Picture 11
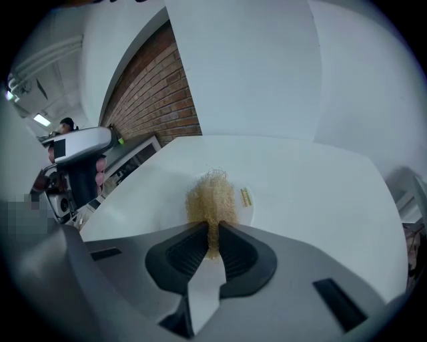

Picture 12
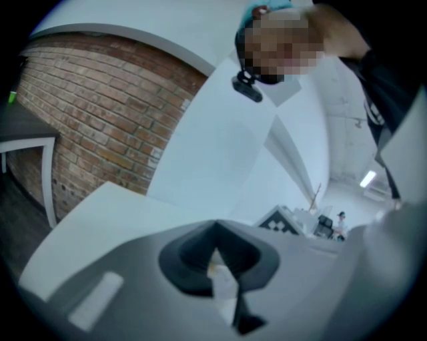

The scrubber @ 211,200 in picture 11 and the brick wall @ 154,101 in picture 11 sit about 89.6 cm from each other.
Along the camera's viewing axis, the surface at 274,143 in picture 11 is 26.3 cm out.
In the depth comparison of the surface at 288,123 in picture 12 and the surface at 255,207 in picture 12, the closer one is the surface at 288,123 in picture 12.
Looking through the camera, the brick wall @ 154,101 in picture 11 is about 62.3 cm away.
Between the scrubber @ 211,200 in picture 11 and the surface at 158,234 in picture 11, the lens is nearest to the surface at 158,234 in picture 11.
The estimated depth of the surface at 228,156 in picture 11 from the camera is 26.7 cm.
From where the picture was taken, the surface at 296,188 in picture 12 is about 128.7 cm away.
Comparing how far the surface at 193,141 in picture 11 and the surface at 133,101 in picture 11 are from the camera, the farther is the surface at 133,101 in picture 11.
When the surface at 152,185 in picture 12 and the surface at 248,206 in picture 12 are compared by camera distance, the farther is the surface at 248,206 in picture 12.
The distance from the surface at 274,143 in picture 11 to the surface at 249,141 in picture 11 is 7.6 cm.
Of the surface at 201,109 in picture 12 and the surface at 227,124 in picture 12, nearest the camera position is the surface at 201,109 in picture 12.
